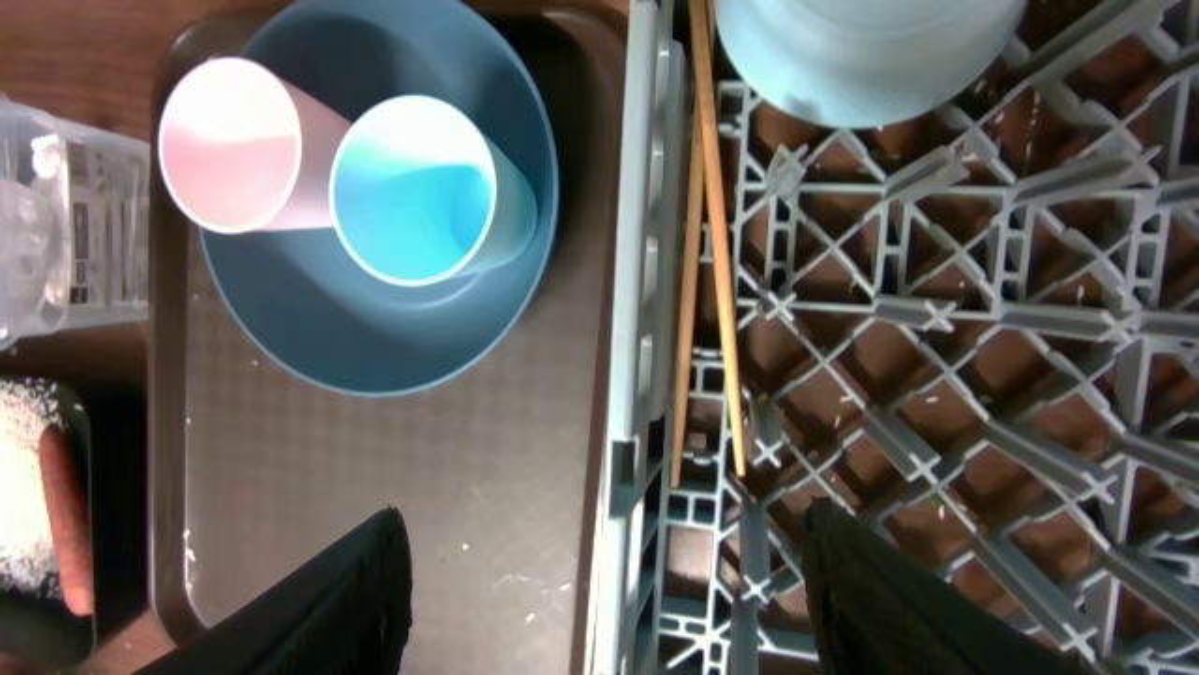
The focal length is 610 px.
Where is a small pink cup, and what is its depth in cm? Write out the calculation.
Pixel: (251, 134)
Endpoints: (236, 233), (263, 68)
Size in the image = √((263 − 236)² + (233 − 68)²) = 167 px
Actual size ≈ 7.3 cm
Depth = focal length × actual size ÷ size in the image = 610 × 7.3 ÷ 167 = 26.7 cm
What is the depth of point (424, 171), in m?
0.300
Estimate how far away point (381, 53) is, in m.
0.326
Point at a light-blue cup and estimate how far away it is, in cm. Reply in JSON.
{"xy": [431, 194], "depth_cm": 31.5}
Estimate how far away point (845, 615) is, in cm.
7.3
